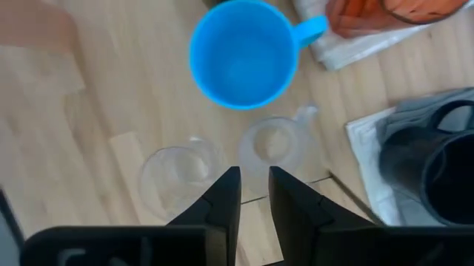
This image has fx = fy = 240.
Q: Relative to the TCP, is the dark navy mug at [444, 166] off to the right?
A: Yes.
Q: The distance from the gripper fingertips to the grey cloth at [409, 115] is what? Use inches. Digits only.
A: 11.2
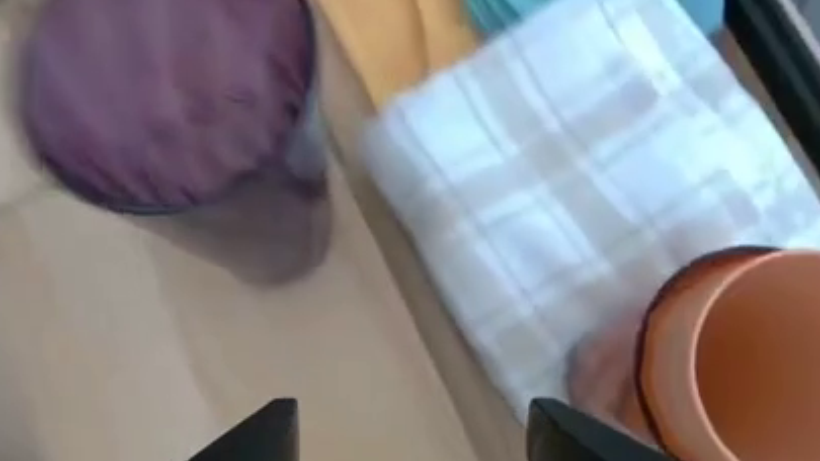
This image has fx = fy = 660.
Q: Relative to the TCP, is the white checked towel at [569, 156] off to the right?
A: Yes.
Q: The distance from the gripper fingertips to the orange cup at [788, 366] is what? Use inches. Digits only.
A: 7.5
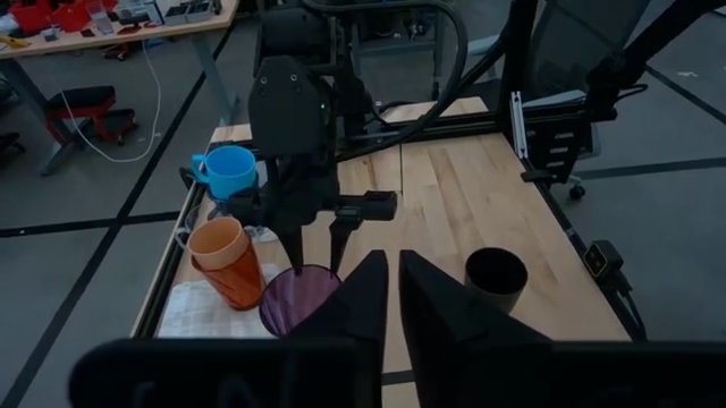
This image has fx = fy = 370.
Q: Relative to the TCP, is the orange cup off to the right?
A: No.
